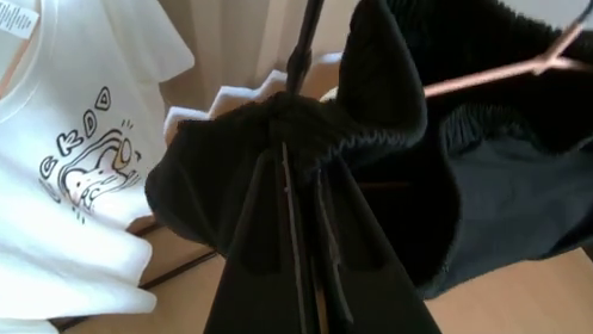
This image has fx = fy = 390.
Query: Distance of the spot at pixel x=156, y=50 from the lens? Use a full sentence.
Result: The camera is separated from the spot at pixel x=156, y=50 by 22.9 in.
Query: Which of the spot at pixel x=65, y=183 and the spot at pixel x=504, y=302 is the camera farther from? Use a full sentence.
Result: Of the pair the spot at pixel x=65, y=183 and the spot at pixel x=504, y=302, the one farther out is the spot at pixel x=504, y=302.
Query: The spot at pixel x=4, y=162: more than 7 in from the lens or not? Write 1 for yes and 0 for no.
Result: 1
Query: Along the viewing direction, how far away is the spot at pixel x=105, y=279? Use a full sentence.
Result: Looking through the camera, the spot at pixel x=105, y=279 is about 25.2 in away.
Query: The spot at pixel x=84, y=84 to the spot at pixel x=280, y=74, how far? Use a full sentence.
Result: Going straight from the spot at pixel x=84, y=84 to the spot at pixel x=280, y=74 covers 40.6 in.
